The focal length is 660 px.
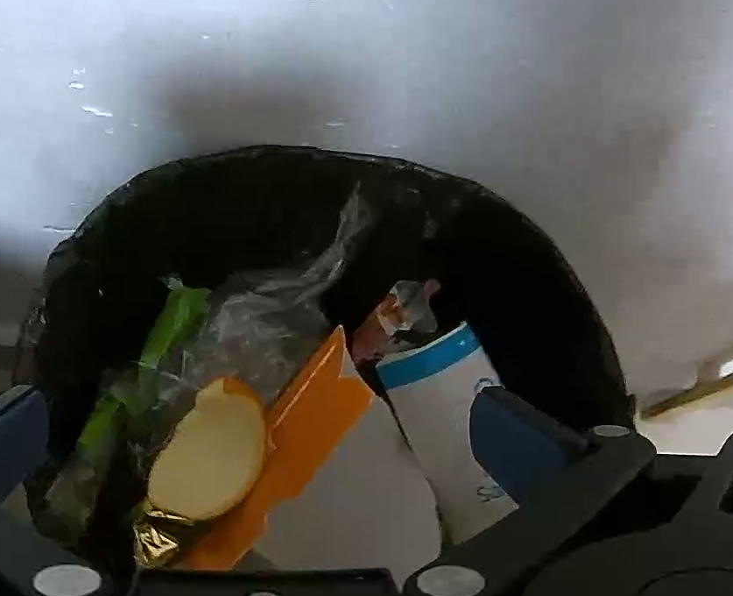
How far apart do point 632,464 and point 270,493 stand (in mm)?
163

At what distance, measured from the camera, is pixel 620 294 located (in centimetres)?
45.6

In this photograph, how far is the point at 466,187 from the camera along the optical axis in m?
0.32

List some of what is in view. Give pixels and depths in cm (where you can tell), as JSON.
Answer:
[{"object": "green wrapper", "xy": [172, 321]}, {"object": "white panel", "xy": [179, 31], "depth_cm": 24.2}, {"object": "blue band", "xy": [428, 358]}, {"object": "black liner", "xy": [530, 243], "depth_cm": 32.2}, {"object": "orange packet", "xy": [312, 435], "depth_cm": 23.3}]

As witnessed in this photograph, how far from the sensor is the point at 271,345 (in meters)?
0.25

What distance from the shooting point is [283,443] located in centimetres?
23.2

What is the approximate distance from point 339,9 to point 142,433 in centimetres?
18.4

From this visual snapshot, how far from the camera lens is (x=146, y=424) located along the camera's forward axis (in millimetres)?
248

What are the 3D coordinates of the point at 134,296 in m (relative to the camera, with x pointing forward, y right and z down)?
(0.299, -0.110, 0.000)

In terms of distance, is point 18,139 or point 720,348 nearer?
point 18,139

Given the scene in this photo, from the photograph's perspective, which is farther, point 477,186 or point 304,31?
point 477,186

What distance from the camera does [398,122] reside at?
11.71 inches

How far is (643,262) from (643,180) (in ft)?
0.32

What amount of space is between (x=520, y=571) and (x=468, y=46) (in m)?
0.23

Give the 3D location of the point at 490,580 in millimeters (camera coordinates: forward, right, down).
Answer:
(65, 14, 30)

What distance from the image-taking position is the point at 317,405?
23.6 cm

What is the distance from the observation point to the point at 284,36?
0.25 metres

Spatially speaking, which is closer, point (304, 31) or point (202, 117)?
point (304, 31)
